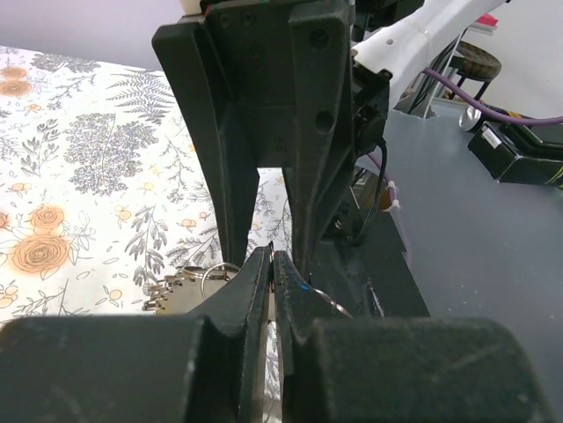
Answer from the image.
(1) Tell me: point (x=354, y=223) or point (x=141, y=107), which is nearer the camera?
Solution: point (x=354, y=223)
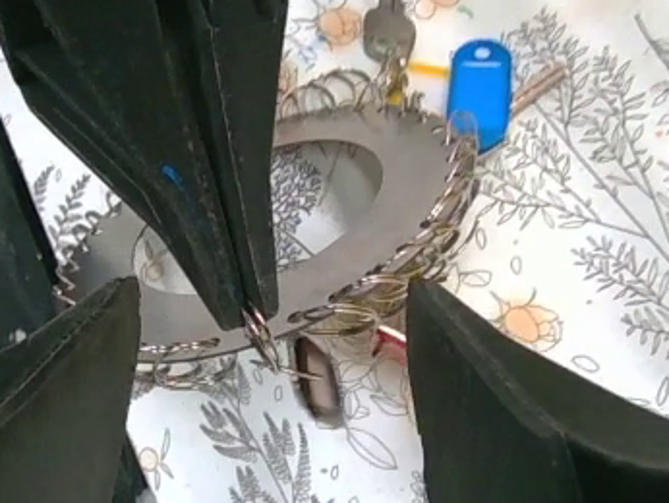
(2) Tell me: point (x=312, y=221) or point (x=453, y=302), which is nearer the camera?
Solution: point (x=453, y=302)
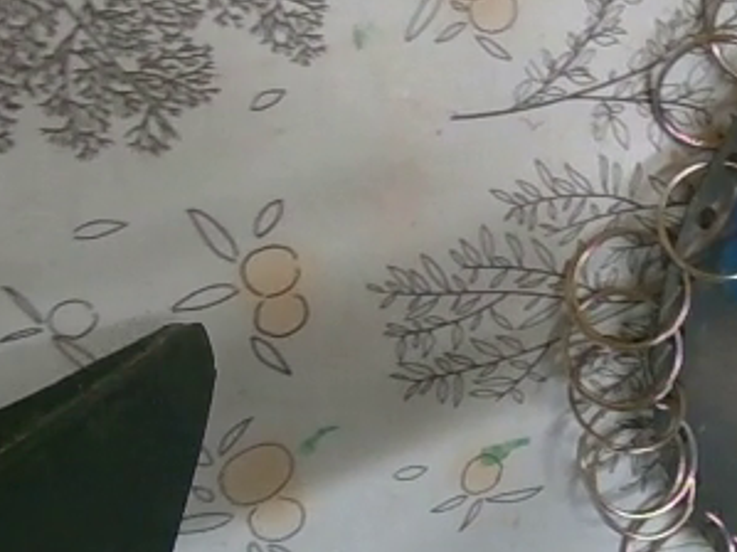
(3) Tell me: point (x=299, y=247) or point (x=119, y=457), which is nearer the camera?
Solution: point (x=119, y=457)
